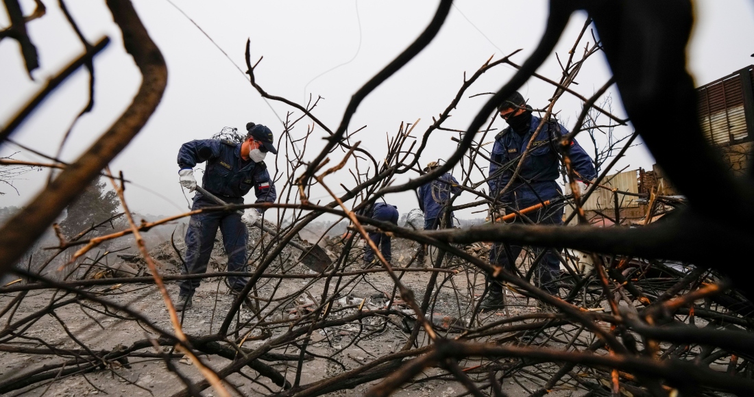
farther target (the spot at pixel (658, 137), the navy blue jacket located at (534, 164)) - the navy blue jacket located at (534, 164)
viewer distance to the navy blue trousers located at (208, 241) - 387.8 centimetres
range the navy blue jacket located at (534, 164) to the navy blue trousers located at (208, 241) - 291.8 centimetres
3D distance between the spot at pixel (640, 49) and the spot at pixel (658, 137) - 18.6 centimetres
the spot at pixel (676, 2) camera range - 87.2 centimetres
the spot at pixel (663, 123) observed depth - 88.4 centimetres
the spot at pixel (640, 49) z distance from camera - 88.2 centimetres
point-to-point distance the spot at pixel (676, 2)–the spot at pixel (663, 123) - 24.6 centimetres
